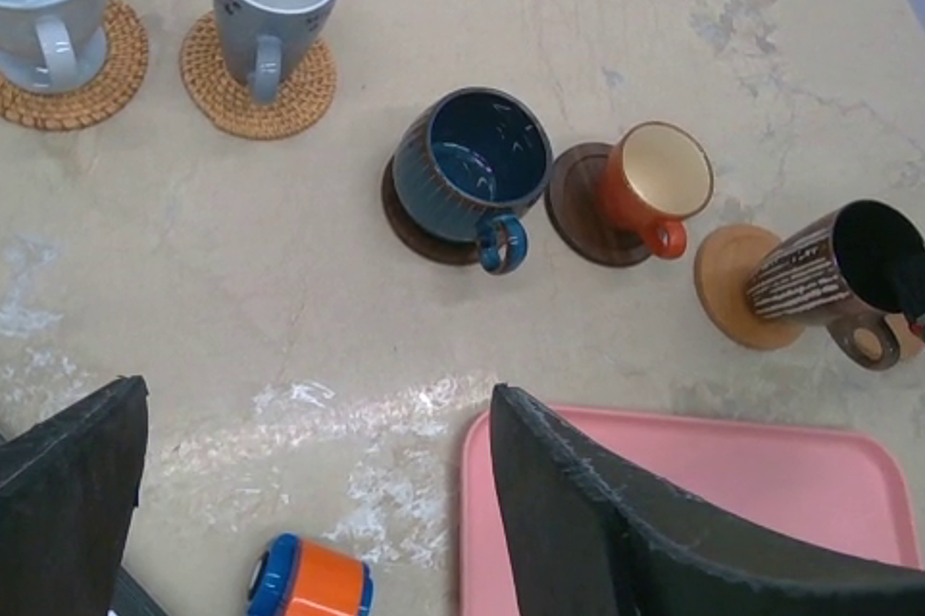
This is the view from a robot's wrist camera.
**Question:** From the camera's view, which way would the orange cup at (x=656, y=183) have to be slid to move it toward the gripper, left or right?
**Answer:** left

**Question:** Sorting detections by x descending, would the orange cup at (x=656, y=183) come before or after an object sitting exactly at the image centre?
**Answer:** before

